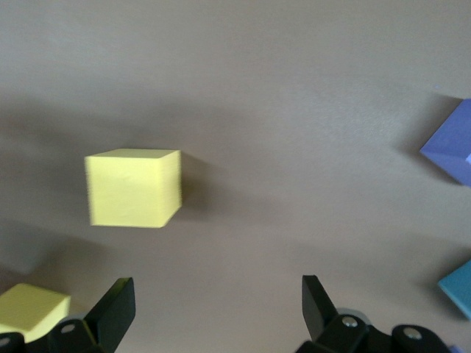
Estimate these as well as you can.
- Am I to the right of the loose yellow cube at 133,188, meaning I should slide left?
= yes
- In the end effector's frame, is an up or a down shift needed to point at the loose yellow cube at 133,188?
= up
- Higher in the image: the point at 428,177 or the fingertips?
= the point at 428,177
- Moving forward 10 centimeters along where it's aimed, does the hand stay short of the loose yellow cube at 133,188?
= no
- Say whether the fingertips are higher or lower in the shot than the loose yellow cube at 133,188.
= lower
